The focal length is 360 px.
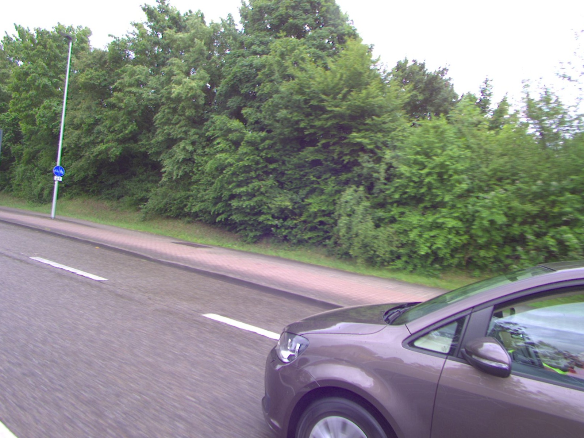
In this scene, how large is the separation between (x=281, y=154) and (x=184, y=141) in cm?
748

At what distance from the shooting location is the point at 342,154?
15.9 m

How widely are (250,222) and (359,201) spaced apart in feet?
18.4

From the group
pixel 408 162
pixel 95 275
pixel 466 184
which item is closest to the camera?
pixel 95 275

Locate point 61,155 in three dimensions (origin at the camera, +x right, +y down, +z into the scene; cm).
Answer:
(-2037, -537, 3237)

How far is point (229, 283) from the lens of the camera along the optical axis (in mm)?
8867

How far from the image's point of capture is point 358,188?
16099 mm

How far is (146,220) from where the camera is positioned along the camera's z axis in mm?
23821

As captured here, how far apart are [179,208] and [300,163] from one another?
30.7ft

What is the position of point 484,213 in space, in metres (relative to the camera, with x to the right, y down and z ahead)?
(6.43, -0.18, 11.92)

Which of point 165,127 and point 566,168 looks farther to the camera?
point 165,127

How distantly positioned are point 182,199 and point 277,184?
670 centimetres

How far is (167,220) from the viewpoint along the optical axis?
76.7 feet

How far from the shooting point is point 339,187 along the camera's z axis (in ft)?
56.9

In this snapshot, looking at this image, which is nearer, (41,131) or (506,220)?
(506,220)

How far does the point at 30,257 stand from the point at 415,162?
1283 cm

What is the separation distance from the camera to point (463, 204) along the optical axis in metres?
13.0

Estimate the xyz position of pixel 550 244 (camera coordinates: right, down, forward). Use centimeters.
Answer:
(819, 78, 1126)

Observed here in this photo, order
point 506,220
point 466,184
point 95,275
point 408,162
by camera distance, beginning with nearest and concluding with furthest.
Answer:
point 95,275, point 506,220, point 466,184, point 408,162

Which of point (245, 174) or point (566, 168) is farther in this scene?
point (245, 174)

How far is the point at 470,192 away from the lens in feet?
44.2

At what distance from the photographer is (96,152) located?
23.6 meters

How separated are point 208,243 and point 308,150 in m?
6.57
